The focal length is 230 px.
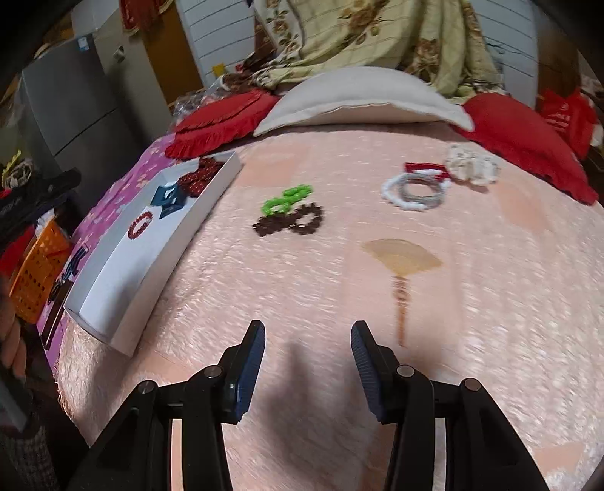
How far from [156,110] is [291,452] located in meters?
1.875

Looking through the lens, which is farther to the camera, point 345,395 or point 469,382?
point 345,395

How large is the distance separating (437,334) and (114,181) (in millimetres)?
1657

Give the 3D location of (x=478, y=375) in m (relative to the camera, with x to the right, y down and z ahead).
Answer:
(0.129, 0.080, 0.123)

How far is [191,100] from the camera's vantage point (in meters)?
0.722

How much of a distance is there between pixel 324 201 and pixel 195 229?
16.6 centimetres

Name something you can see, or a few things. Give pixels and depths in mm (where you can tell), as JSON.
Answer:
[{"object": "tray", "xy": [211, 196], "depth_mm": 295}, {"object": "green bracelet", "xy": [287, 199]}]

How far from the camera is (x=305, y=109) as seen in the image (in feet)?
1.245

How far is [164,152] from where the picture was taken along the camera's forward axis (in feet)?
1.965

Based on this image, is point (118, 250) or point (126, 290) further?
point (118, 250)

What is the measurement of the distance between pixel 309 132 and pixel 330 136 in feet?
0.190

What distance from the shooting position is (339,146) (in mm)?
351

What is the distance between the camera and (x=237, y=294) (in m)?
0.209

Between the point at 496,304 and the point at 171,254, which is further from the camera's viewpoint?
the point at 171,254

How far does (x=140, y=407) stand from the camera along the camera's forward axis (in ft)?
0.170

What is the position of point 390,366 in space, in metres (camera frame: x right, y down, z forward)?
(0.034, 0.038, 0.080)

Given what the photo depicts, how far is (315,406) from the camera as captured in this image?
0.140m

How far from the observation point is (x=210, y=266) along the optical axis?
237mm
